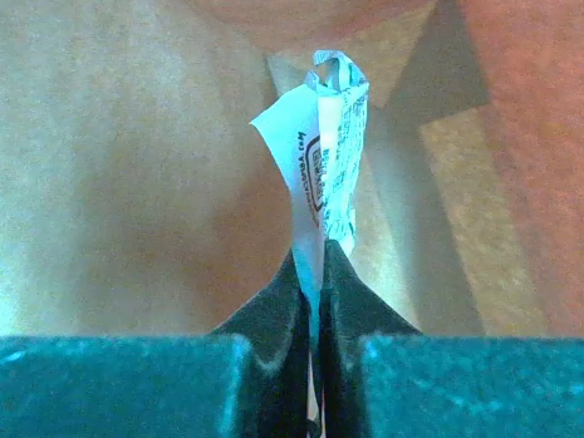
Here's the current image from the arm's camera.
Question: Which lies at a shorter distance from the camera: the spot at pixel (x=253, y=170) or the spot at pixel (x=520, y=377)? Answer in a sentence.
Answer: The spot at pixel (x=520, y=377) is closer to the camera.

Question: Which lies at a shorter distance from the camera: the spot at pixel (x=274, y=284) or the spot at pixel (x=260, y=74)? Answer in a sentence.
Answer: The spot at pixel (x=274, y=284) is closer to the camera.

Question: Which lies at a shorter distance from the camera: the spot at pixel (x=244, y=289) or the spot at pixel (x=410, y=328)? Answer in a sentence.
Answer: The spot at pixel (x=410, y=328) is closer to the camera.

